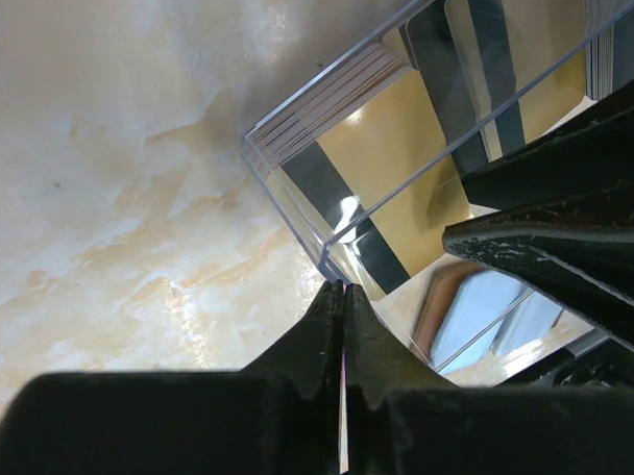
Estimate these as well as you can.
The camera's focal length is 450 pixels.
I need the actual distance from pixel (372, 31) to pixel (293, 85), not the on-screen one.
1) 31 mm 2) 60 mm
1

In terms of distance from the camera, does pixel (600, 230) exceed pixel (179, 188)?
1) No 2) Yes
1

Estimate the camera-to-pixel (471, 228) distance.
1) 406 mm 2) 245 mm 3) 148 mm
3

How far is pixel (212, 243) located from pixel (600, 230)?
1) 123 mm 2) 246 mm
1

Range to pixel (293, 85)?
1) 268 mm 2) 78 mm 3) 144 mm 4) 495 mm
3

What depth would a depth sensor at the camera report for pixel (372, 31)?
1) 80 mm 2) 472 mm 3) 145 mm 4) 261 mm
3

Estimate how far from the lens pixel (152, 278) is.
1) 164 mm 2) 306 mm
1

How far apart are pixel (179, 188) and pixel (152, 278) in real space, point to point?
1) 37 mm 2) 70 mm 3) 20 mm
1

